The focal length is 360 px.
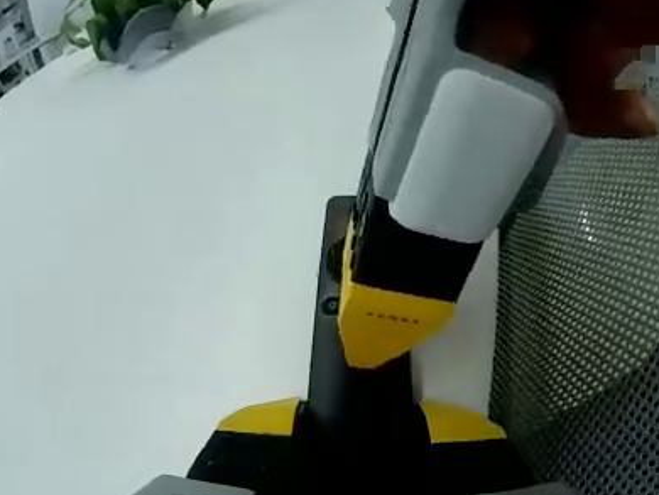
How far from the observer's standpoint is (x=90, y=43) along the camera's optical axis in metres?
0.45

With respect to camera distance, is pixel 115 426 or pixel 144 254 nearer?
pixel 115 426

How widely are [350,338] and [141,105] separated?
36.6 cm

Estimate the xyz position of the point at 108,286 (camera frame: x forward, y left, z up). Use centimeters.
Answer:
(17.6, 12.7, -2.4)

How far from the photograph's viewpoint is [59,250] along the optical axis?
0.20 m

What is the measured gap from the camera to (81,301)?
0.17 meters

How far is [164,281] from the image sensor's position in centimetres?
17.6

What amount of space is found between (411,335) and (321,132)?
0.20 metres

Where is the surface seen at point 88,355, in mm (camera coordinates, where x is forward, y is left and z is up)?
(147, 125, -57)

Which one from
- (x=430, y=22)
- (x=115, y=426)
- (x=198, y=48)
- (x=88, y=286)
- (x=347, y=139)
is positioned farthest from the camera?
(x=198, y=48)

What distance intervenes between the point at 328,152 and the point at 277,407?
17.9 cm

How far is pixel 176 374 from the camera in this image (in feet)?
0.47

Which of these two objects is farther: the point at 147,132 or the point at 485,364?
the point at 147,132

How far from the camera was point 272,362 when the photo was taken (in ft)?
0.47

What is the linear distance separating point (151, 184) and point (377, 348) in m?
0.21

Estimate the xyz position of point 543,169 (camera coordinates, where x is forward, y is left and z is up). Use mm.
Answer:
(55, -38, 14)

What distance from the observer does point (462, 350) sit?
13.9cm

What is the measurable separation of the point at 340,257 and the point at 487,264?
0.08 meters

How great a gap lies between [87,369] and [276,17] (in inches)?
24.46

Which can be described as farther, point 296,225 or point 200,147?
point 200,147

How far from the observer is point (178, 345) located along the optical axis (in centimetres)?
15.1

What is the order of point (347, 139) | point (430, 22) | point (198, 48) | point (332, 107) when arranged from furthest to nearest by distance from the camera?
point (198, 48) → point (332, 107) → point (347, 139) → point (430, 22)

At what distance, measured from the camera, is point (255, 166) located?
0.23 metres
